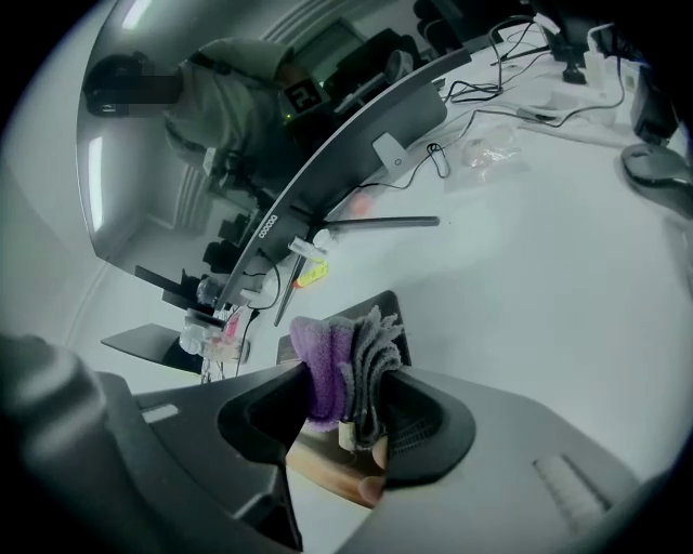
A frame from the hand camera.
> How do the spot at pixel (291,291) and the spot at pixel (443,220) compare, which is closer to the camera?
the spot at pixel (443,220)
> Can you tell me which is farther away, the spot at pixel (381,210) or the spot at pixel (419,220)?
the spot at pixel (381,210)
> how far away is the spot at pixel (300,245) from the camera in this shot
~0.254 m
> Depth-wise, the spot at pixel (367,387) or the spot at pixel (220,345): which comes first?
the spot at pixel (367,387)
